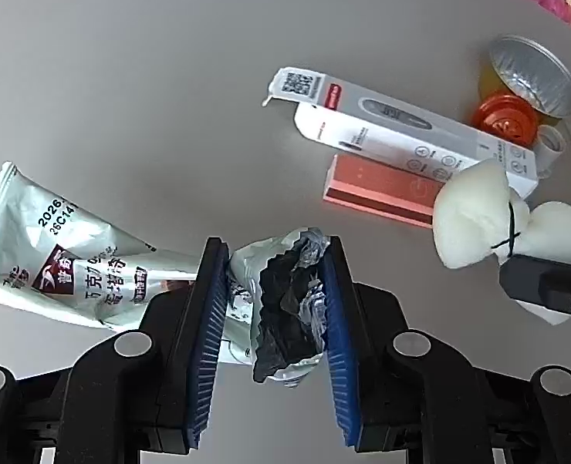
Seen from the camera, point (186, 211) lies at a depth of 23.1cm.
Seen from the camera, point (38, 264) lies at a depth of 14.0cm.
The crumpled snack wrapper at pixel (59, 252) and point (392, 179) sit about 16.5cm from each other.
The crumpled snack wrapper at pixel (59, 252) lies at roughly 14.3cm from the camera.
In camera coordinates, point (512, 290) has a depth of 17.3cm.
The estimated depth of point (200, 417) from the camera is 7.9cm.
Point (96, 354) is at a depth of 7.7cm.
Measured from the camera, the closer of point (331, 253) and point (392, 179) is point (331, 253).
